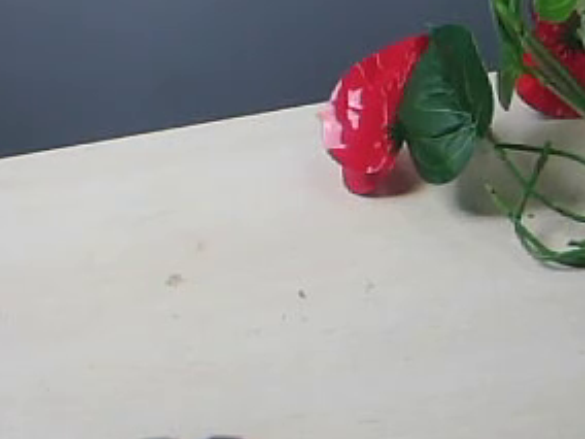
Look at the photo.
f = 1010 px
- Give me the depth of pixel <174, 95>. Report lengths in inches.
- It's about 43.1 inches away.
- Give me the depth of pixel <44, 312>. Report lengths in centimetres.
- 52.7 centimetres.
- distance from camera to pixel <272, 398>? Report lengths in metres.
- The depth is 0.443 metres.
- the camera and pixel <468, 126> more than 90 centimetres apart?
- no
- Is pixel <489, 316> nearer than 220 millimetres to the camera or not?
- no
